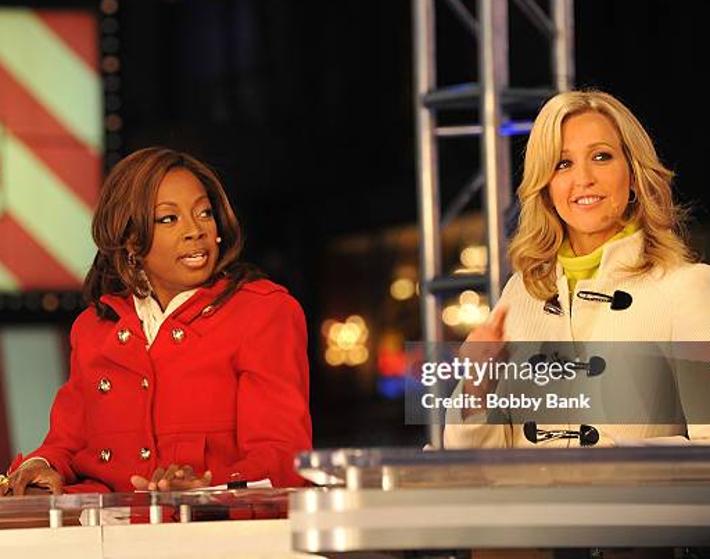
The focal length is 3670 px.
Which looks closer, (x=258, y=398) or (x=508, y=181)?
(x=258, y=398)

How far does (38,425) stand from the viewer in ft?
48.3

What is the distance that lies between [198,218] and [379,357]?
74.8ft

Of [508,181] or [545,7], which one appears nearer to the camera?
[508,181]

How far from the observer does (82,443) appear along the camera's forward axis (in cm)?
642

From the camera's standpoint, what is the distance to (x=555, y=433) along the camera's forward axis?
200 inches

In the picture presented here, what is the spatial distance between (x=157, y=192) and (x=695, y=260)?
117cm

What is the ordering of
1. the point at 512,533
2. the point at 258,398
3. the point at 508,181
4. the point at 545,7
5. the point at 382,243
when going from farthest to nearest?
the point at 382,243 → the point at 545,7 → the point at 508,181 → the point at 258,398 → the point at 512,533

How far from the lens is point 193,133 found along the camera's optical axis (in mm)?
28161

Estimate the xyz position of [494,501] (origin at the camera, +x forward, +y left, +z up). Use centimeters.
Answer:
(417, -16, -25)

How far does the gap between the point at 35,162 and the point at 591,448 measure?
32.2ft

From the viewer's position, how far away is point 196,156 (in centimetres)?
656

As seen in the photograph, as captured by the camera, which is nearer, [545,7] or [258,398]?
[258,398]

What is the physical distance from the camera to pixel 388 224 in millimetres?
29283

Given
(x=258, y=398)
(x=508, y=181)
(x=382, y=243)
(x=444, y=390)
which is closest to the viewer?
(x=444, y=390)

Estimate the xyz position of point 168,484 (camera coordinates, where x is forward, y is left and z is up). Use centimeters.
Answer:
(539, 27, -30)

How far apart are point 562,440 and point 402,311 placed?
24.9 meters

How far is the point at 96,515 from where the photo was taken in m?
4.82

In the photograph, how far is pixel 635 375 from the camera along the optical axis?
200 inches

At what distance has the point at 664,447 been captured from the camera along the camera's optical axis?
4249 millimetres

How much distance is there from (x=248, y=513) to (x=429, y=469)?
66 cm

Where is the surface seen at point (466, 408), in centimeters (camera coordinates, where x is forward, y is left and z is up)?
(504, -15, -18)

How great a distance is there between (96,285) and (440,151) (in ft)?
61.2
